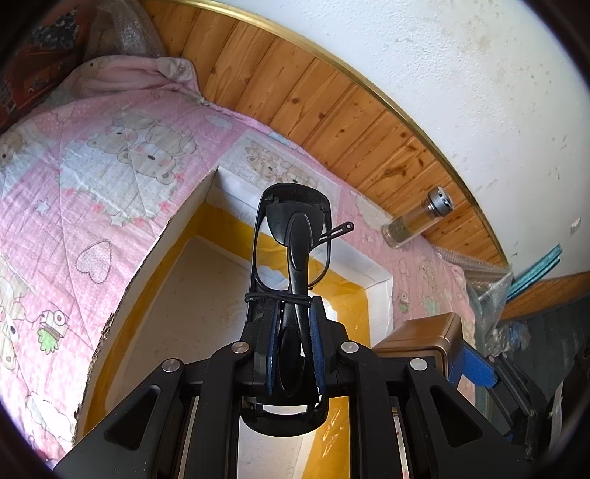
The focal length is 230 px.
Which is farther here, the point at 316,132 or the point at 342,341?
the point at 316,132

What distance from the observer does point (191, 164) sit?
321 mm

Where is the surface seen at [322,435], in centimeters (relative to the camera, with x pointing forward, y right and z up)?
(18.8, 3.4, -21.5)

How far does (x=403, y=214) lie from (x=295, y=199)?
44.2cm

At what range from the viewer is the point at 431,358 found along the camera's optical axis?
0.265 feet

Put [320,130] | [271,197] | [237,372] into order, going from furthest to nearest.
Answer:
1. [320,130]
2. [271,197]
3. [237,372]

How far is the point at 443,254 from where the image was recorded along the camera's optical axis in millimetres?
702

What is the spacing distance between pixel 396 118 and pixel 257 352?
20.24 inches

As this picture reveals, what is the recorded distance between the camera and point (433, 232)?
647 mm

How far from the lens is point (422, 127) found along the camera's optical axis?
1.346ft

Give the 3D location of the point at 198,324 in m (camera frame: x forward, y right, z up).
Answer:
(0.221, -0.101, -0.086)

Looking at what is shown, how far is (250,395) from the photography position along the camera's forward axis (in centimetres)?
6.6

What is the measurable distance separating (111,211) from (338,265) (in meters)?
0.284

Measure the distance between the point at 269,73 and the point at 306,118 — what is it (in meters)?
0.133

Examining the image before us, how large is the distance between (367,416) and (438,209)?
1.603 feet

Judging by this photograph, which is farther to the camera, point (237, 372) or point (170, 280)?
point (170, 280)

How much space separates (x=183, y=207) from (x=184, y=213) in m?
0.011

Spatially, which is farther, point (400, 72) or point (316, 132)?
point (316, 132)

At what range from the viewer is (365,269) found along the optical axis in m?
0.241

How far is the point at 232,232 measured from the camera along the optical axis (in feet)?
0.792

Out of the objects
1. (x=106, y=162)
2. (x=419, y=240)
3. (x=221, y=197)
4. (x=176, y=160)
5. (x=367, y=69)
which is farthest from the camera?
(x=419, y=240)

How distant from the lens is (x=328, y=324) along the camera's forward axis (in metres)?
0.095

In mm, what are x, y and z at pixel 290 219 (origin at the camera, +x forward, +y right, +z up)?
(131, -1, 14)
